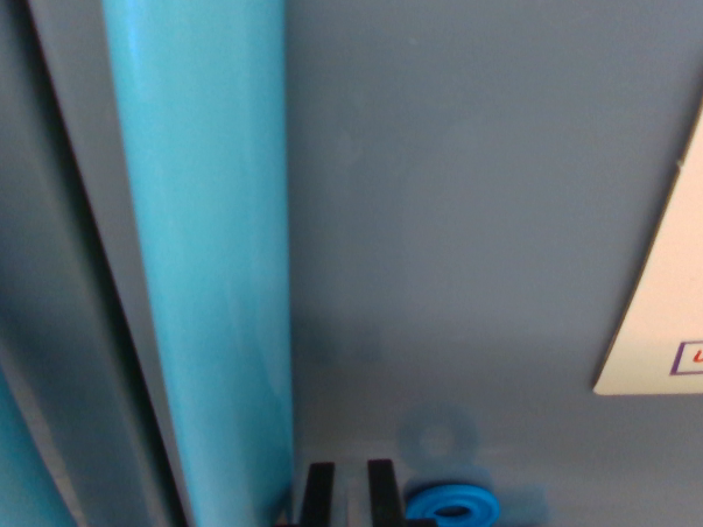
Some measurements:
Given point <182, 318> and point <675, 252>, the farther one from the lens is point <675, 252>.
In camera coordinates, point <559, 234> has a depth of 14.8 centimetres.
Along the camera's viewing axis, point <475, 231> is 14.6 centimetres out.
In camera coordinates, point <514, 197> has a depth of 14.1 centimetres.
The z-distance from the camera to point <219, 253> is 10.4 centimetres.
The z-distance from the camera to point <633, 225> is 14.8 centimetres.
